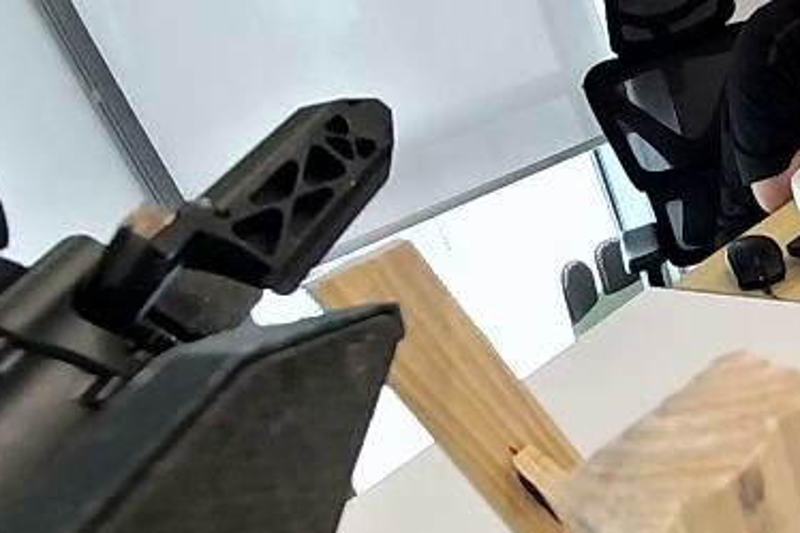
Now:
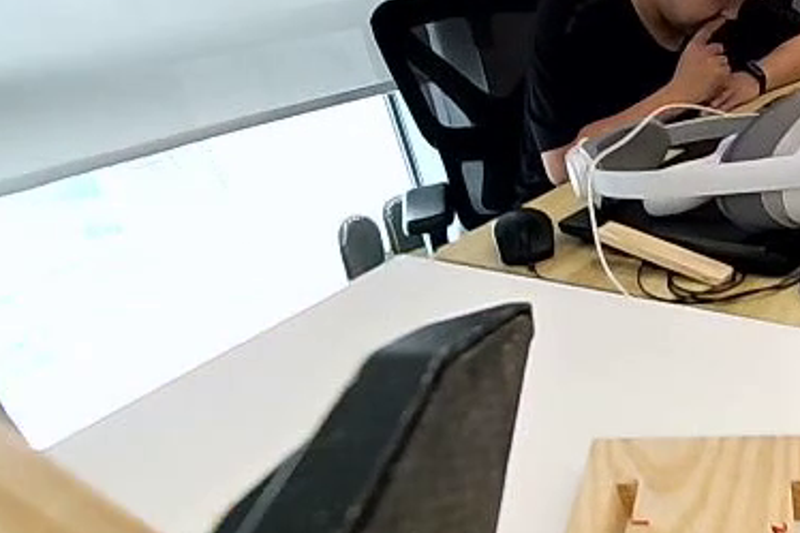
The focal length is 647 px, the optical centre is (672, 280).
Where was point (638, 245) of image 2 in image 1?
out of view
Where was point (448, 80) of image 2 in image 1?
[648, 128]
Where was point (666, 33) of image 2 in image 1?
out of view
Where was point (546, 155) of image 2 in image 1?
[757, 184]
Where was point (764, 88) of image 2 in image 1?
out of view
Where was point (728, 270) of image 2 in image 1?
out of view
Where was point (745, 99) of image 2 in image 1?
out of view
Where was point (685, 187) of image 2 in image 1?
out of view
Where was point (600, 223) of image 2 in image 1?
out of view
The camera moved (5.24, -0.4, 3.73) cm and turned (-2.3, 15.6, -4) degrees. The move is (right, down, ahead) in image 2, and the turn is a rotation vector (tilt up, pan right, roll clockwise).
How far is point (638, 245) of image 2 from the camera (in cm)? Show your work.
Same point in image 1: out of view, so can't triangulate
Depth ≈ 58.7 cm
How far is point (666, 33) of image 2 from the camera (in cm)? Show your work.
Same point in image 1: out of view, so can't triangulate
Depth ≈ 107.3 cm
